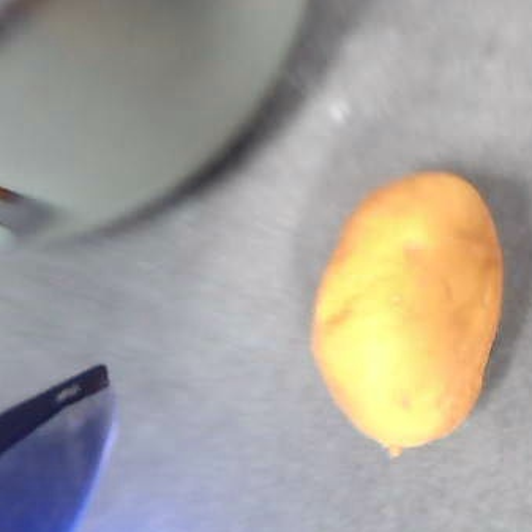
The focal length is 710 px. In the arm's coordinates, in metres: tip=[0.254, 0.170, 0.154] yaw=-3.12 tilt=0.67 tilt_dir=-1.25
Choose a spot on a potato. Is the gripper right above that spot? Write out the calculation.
Potato: pixel (409, 303)
Going straight down, the gripper lands at: (429, 407)
Offset right in the picture: about -0.005 m
Offset up in the picture: about 0.031 m
Picture right, in the arm's axes = (cos(yaw), sin(yaw)) = (cos(-3.12), sin(-3.12)) = (-1.000, -0.022)
Picture up, in the arm's axes = (-sin(yaw), cos(yaw)) = (0.022, -1.000)
Move = offset right * picture right + offset up * picture up = -0.005 * (-1.000, -0.022) + 0.031 * (0.022, -1.000) = (0.006, -0.031) m
Goal = tip + move = (0.254, 0.170) + (0.006, -0.031) = (0.260, 0.139) m
Length of the move = sqrt(0.006^2 + (-0.031)^2) = 0.032 m
Lined up (within 0.02 m)? 0.032 >= 0.02, so no
